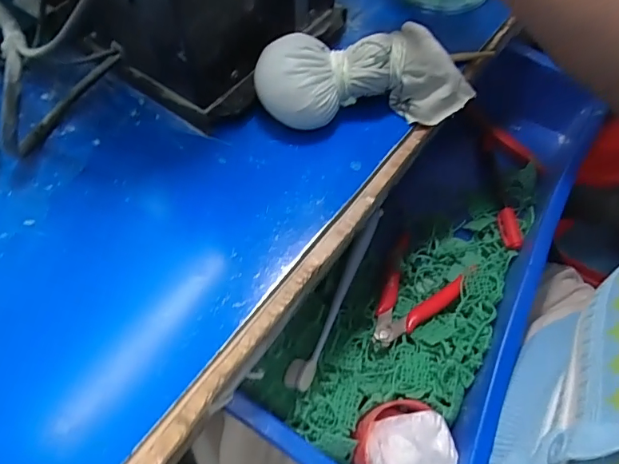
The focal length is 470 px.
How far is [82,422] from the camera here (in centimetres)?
32.9

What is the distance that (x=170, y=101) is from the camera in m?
0.322

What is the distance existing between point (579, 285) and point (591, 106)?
0.578 feet

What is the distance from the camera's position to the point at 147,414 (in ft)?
1.151

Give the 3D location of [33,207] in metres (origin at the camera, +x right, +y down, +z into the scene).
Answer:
(-0.170, -0.015, 0.291)

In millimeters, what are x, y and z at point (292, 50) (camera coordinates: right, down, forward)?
(-10, -112, 286)

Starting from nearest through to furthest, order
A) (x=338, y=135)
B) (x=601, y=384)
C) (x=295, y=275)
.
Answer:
(x=601, y=384)
(x=295, y=275)
(x=338, y=135)

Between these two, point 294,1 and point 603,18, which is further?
point 294,1

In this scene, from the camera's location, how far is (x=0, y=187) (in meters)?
0.299

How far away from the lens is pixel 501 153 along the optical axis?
1.589ft

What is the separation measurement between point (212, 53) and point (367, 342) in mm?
242

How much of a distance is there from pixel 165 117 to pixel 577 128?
16.09 inches

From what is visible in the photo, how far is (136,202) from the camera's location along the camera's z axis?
0.311 meters

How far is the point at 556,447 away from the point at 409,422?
0.128 meters

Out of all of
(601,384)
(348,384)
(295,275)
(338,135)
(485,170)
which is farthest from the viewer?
(485,170)

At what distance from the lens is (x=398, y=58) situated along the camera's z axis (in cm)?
29.7

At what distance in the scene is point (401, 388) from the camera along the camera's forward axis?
353 millimetres

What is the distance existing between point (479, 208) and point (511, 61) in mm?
159

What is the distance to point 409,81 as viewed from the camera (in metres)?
0.306

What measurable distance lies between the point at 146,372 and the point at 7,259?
0.125 metres

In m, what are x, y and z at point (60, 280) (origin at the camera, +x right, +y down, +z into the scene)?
(-0.162, 0.032, 0.308)

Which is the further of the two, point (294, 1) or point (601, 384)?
point (294, 1)

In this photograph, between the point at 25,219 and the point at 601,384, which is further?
the point at 25,219
